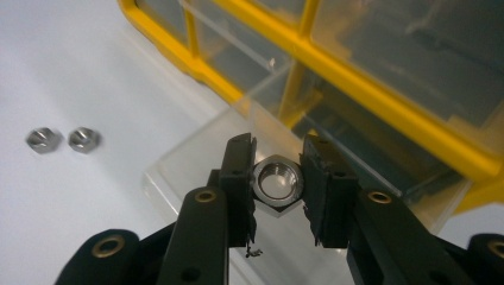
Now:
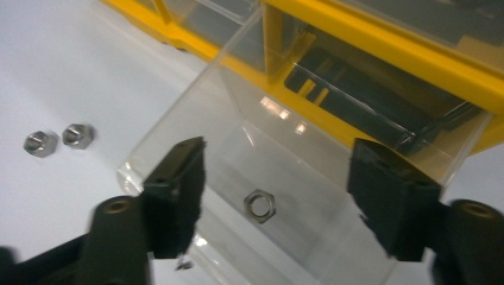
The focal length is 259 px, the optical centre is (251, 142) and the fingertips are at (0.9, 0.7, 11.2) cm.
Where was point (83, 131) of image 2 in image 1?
[91, 136]
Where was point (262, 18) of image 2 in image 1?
[288, 71]
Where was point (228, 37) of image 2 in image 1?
[254, 82]
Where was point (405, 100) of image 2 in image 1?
[397, 161]
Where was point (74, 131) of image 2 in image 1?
[82, 134]
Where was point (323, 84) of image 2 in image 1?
[326, 136]
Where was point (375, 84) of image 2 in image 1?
[371, 144]
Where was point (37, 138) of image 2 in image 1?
[42, 134]
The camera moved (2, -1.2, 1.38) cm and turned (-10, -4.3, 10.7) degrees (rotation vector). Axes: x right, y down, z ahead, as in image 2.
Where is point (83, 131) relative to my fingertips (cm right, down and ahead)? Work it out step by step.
Same point in image 1: (91, 136)
Lens distortion: small
Corrected for the turn = (91, 136) rotated by (10, 4.3, -10.7) degrees = (113, 119)
Parallax in x = 113 - 83 = 30 px
Pixels from centre = 113 - 251 = -138 px
Depth = (focal length * move right - pixels from centre * move ahead) / parallax = (259 * 2 - (-138) * 1.38) / 30 = (518 - (-190.44)) / 30 = 708.44 / 30 = 23.6 cm
Right of the camera = (x - centre x) * depth / focal length = (83 - 251) * 23.6 / 259 = -15.3 cm
Down from the camera = (y - centre y) * depth / focal length = (131 - 142) * 23.6 / 259 = -1.0 cm
From the fingertips = (right, down, depth) - fingertips = (-15.3, -1.0, 23.6) - (0.9, 0.7, 11.2) = (-16.2, -1.7, 12.4) cm
If I closed now, would that point be between the fingertips? no
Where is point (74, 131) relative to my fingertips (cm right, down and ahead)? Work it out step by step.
Same point in image 1: (82, 134)
Lens distortion: small
Corrected for the turn = (82, 134) rotated by (10, 4.3, -10.7) degrees = (104, 119)
Parallax in x = 104 - 74 = 30 px
Pixels from centre = 104 - 251 = -147 px
Depth = (focal length * move right - pixels from centre * move ahead) / parallax = (259 * 2 - (-147) * 1.38) / 30 = (518 - (-202.86)) / 30 = 720.86 / 30 = 24.0 cm
Right of the camera: about -16.6 cm
Down from the camera: about -1.0 cm
From the fingertips = (right, down, depth) - fingertips = (-16.6, -1.0, 24.0) - (0.9, 0.7, 11.2) = (-17.5, -1.7, 12.8) cm
If I closed now, would that point be between the fingertips? no
